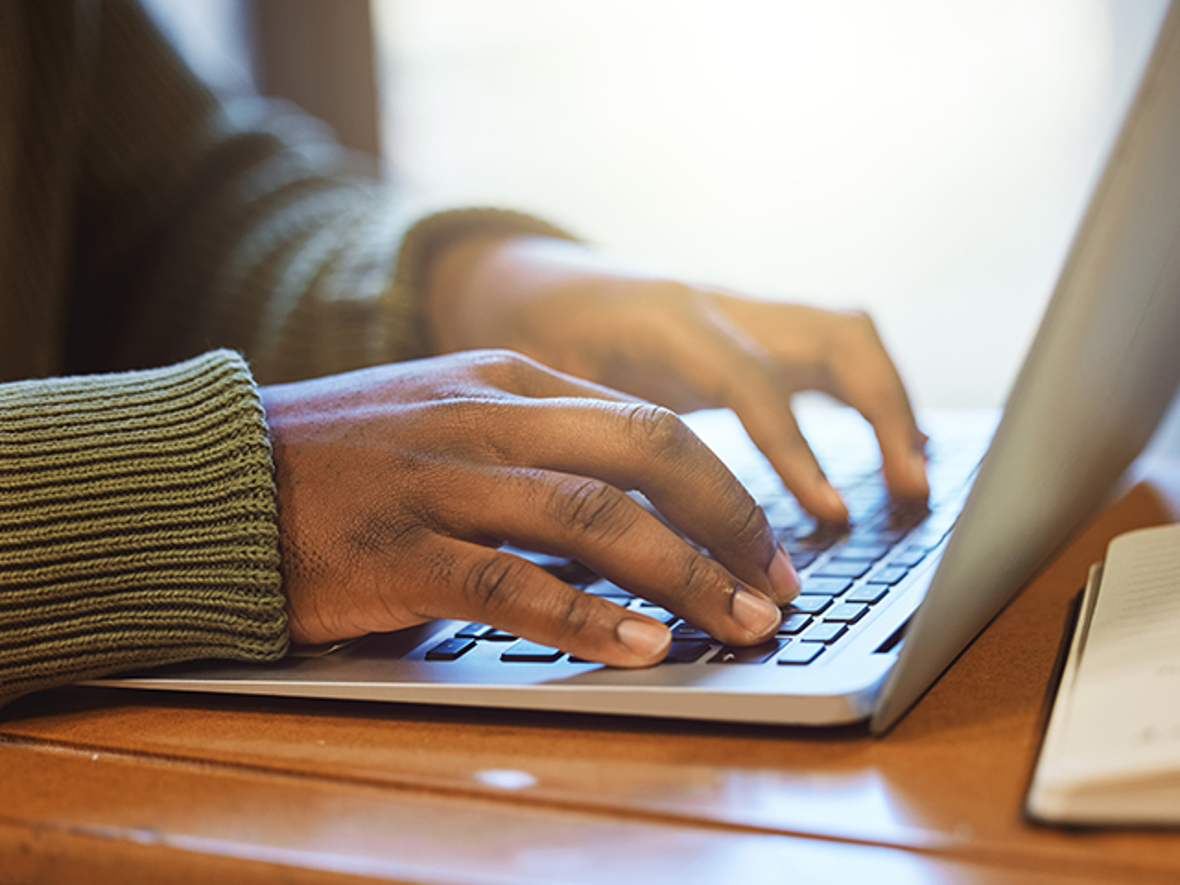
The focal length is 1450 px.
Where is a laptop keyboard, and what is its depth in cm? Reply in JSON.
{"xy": [812, 552], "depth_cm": 46.2}
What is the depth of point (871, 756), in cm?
33.7
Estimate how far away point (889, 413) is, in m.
0.532
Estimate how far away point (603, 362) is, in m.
0.597
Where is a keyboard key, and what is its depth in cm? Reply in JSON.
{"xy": [747, 653], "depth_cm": 36.9}
